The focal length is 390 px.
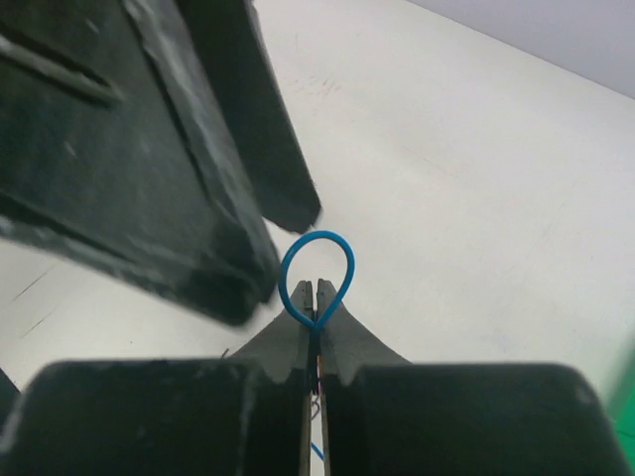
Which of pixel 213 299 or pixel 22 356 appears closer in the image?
pixel 213 299

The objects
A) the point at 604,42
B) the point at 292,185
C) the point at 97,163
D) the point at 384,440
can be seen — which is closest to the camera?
the point at 384,440

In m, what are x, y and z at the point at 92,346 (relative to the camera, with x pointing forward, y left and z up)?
(0.358, 0.211, -0.096)

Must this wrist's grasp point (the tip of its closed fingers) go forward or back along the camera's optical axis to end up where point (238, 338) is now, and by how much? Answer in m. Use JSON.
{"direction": "forward", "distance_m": 0.210}

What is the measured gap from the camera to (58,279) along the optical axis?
0.39 meters

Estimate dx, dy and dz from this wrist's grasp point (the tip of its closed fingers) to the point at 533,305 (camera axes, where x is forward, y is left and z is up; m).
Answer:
(0.225, -0.210, -0.043)

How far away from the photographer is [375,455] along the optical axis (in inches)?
1.15

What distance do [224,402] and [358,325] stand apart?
70 mm

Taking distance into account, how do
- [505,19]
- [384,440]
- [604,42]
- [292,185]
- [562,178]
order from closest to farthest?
[384,440], [292,185], [562,178], [604,42], [505,19]

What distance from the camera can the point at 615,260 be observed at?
39.6cm

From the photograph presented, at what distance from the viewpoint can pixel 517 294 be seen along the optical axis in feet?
1.25

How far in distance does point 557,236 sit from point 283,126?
1.282ft

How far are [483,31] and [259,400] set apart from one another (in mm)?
664

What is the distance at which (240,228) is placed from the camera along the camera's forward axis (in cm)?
6.3

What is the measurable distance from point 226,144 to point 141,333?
1.156ft

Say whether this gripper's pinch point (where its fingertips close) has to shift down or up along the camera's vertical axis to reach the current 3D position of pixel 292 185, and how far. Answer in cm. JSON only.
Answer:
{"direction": "up", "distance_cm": 3.6}

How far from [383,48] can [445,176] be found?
0.770 feet

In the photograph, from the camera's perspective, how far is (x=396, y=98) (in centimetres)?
50.4

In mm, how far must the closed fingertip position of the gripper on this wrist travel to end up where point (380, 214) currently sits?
285

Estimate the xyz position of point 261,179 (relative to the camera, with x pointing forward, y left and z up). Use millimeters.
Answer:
(127, 19, 21)

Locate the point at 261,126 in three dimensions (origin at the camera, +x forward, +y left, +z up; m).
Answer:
(0.124, 0.018, 0.038)

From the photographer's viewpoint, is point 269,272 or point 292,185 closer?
point 269,272

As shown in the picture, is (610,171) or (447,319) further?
(610,171)

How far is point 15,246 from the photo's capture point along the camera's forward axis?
40.5 cm

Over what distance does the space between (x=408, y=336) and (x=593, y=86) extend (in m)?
0.44

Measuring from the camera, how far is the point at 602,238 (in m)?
0.41

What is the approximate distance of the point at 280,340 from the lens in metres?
0.09
